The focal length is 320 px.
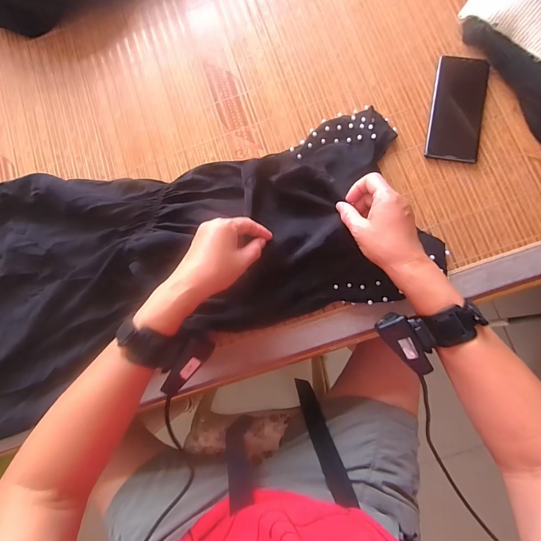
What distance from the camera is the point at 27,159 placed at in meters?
0.514

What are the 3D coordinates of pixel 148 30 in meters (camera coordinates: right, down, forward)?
(-0.209, -0.410, 0.529)

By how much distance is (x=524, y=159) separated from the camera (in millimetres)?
473

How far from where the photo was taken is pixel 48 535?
25.0 centimetres

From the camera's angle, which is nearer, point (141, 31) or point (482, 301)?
point (482, 301)

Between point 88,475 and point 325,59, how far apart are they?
626 mm

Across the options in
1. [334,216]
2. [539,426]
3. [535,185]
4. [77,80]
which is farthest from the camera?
[77,80]

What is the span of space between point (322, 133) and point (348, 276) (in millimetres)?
213

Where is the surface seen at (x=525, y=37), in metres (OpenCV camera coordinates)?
(0.356, -0.327, 0.463)

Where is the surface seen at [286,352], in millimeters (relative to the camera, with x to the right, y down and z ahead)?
(21, 116, 455)

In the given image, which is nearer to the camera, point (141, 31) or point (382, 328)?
point (382, 328)

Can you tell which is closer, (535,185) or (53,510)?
(53,510)

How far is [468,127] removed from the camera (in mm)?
482

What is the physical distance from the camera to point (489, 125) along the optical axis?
48.2cm

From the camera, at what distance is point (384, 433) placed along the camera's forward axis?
49.5 centimetres

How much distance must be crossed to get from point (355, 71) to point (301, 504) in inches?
23.14

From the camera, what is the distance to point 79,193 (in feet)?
1.520

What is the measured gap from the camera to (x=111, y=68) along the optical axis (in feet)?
1.732

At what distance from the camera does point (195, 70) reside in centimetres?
51.5

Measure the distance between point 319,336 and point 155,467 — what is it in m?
0.364

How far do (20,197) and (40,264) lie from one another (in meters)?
0.111

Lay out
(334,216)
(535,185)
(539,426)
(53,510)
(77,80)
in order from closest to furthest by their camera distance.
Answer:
(53,510)
(539,426)
(334,216)
(535,185)
(77,80)

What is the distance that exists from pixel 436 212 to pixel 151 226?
0.406 meters
